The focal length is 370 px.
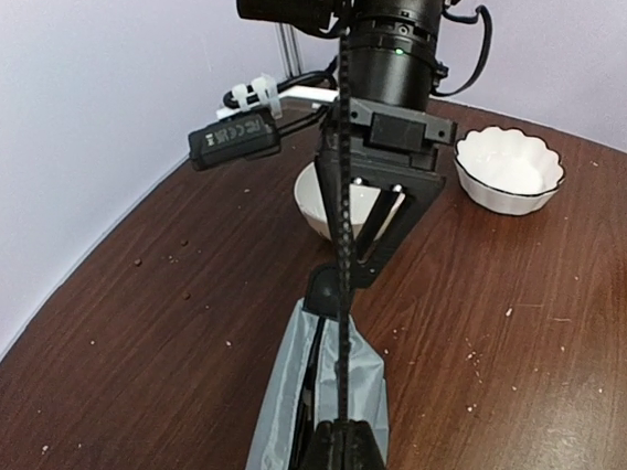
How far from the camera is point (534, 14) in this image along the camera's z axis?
44.1cm

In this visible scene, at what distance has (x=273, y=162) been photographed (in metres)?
0.535

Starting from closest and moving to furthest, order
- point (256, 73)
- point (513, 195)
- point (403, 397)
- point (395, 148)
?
1. point (395, 148)
2. point (403, 397)
3. point (513, 195)
4. point (256, 73)

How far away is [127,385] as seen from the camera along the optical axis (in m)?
0.331

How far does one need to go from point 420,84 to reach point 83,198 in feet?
1.616

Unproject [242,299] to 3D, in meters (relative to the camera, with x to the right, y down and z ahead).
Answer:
(-0.075, 0.067, 0.381)

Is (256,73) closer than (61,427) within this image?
No

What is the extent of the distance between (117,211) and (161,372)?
30.5 centimetres

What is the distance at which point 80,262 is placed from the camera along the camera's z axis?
0.470m

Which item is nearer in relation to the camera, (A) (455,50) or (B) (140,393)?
(B) (140,393)

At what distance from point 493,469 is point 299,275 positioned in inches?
10.42

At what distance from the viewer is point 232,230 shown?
17.86 inches

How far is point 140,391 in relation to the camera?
0.325 m

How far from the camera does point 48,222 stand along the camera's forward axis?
1.434 feet

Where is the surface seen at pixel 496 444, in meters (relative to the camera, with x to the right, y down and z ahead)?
(0.144, 0.167, 0.238)

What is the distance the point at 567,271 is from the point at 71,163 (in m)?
0.640

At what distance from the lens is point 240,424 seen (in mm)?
291
